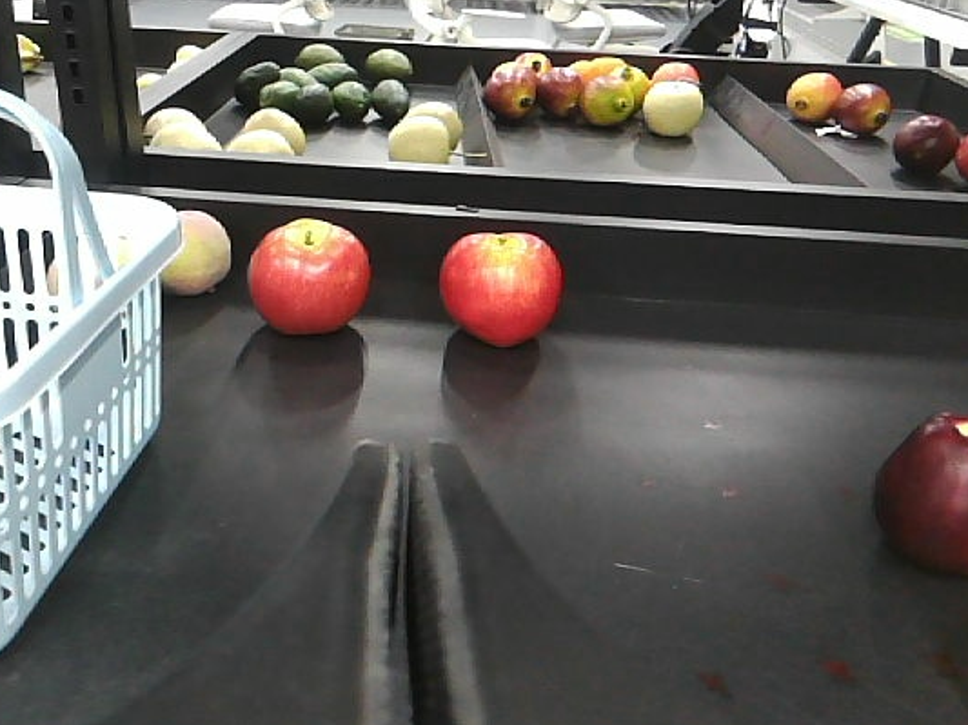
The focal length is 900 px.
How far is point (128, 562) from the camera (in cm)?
48.9
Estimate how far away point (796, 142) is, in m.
1.166
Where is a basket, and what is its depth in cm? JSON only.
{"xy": [6, 377], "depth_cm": 36.8}
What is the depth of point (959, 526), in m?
0.472
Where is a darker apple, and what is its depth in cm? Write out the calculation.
Position in the image: (930, 495)
Edges: (931, 417), (931, 567)
Size in pixels = 567 - 417 = 150 px
Physical size ≈ 8.1 cm
Distance from the camera = focal length × physical size / size in pixels = 900 × 8.1 / 150 = 48.6 cm
